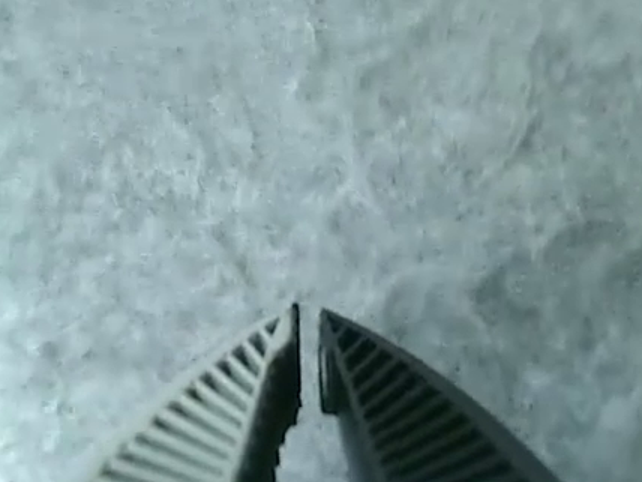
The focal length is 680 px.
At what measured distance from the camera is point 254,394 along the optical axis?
10.5cm

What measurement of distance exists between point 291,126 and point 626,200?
0.293ft

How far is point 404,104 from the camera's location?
18.2 centimetres

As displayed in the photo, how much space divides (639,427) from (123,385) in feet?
0.394

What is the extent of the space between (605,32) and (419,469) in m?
0.141

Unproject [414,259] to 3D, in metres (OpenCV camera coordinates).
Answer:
(0.023, 0.005, 0.167)

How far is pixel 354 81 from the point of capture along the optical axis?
0.614 ft

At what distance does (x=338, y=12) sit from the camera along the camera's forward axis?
0.197m

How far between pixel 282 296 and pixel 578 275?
72 millimetres

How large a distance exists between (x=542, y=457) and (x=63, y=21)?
185mm

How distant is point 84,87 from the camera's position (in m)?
0.203

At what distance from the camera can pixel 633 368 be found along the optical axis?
0.487 feet

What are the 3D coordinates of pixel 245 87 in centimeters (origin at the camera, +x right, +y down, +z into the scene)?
(-2.1, -4.3, 19.3)

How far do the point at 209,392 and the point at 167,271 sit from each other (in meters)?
0.077

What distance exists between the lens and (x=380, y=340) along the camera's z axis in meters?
0.122

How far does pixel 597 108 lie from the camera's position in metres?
0.172

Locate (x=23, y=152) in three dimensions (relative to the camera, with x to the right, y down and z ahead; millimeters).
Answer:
(-84, -25, 199)

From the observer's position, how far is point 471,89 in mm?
180
